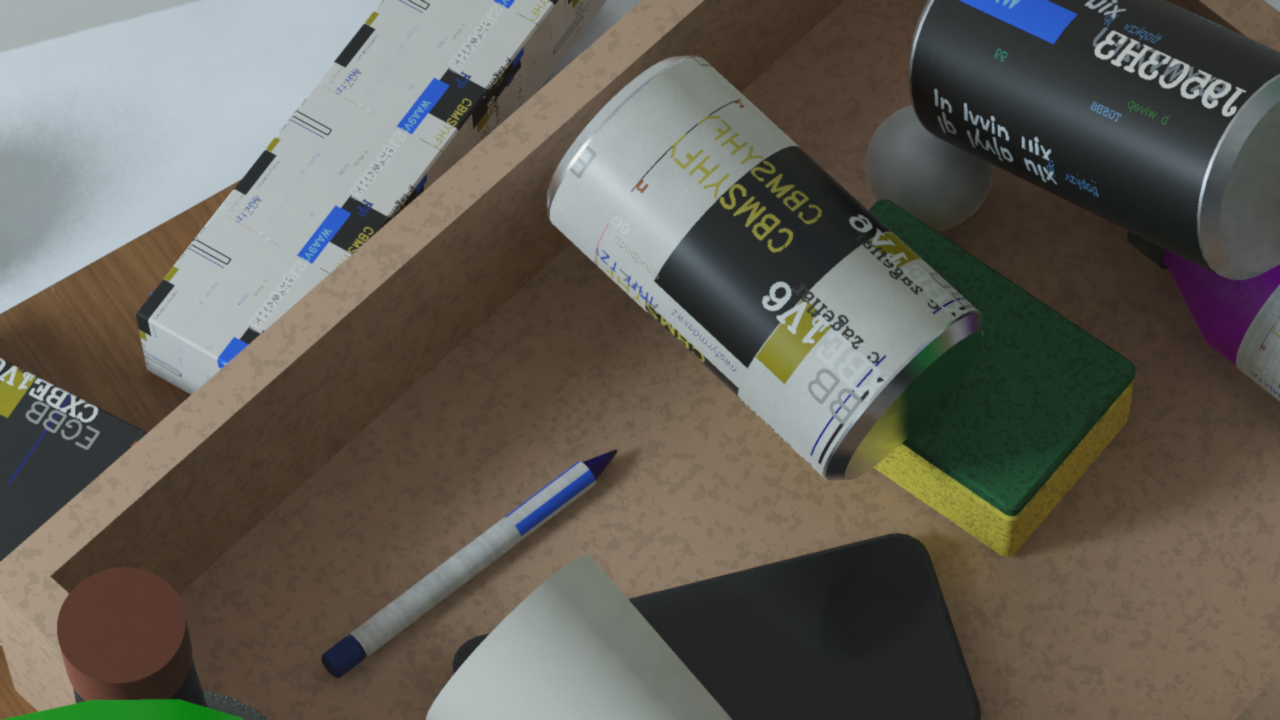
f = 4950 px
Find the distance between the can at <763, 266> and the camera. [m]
1.42
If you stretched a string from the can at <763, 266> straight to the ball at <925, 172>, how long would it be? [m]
0.11
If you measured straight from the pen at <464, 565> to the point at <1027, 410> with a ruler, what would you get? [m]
0.17
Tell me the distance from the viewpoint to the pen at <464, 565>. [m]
1.48
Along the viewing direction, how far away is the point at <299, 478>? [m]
1.50
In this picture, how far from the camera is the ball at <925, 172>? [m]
1.51
